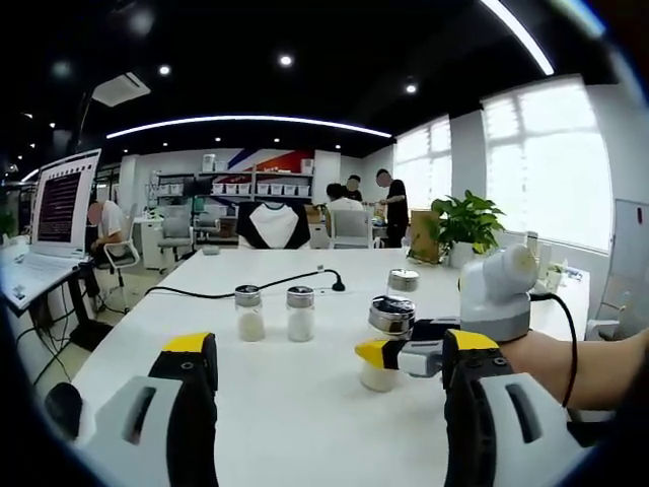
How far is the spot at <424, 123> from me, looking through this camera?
Roughly 3.05 m.
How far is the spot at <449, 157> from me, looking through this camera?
Roughly 2.66 m.
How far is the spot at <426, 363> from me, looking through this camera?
Roughly 0.14 m.
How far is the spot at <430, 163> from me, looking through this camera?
Roughly 3.08 m.
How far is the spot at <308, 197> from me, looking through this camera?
Roughly 4.91 m.
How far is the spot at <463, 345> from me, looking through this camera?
Roughly 0.08 m.
